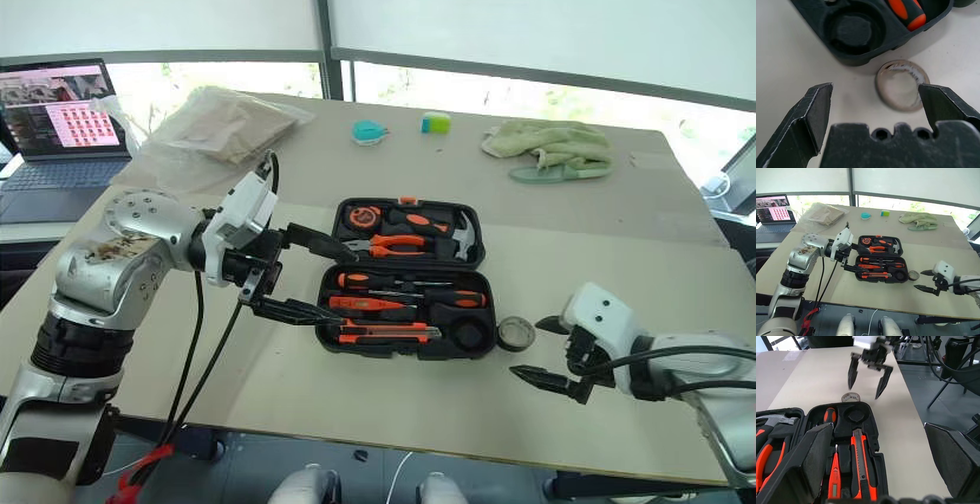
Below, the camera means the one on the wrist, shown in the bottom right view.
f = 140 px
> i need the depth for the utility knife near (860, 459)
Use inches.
8.9 inches.
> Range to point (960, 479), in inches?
2.6 inches.
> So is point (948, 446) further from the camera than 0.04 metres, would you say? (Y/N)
Y.
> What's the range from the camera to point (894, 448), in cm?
26.3 centimetres.
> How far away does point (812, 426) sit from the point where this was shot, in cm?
28.7 centimetres.
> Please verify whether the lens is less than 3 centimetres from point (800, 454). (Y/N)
N.
